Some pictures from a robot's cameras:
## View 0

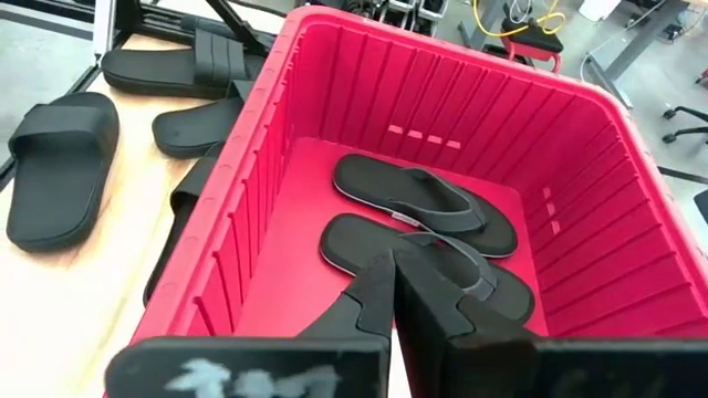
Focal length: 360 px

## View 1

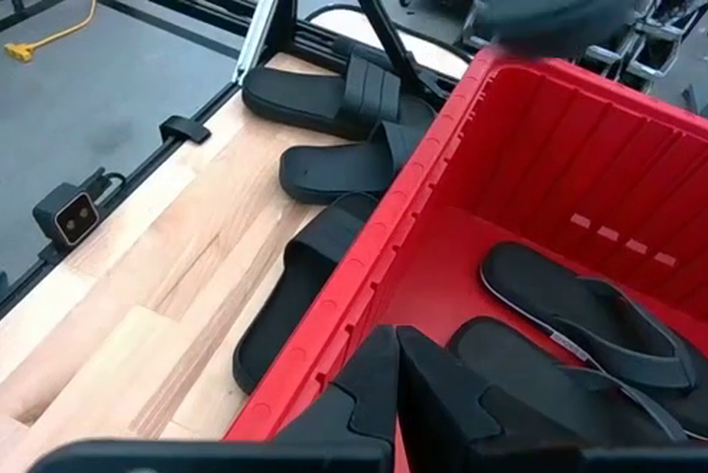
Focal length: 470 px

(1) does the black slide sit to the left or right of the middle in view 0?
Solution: Left
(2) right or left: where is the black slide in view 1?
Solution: Right
